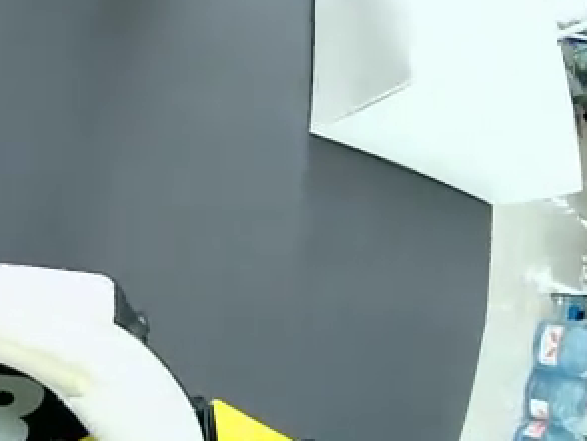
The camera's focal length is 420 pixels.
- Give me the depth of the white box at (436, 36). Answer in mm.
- Approximately 277 mm.
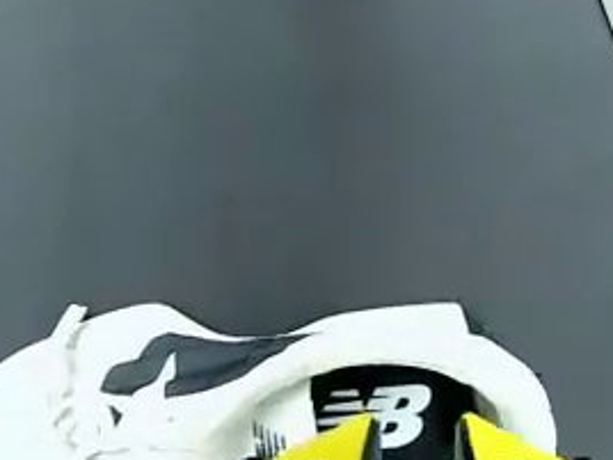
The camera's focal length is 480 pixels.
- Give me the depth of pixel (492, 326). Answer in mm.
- Approximately 238 mm.
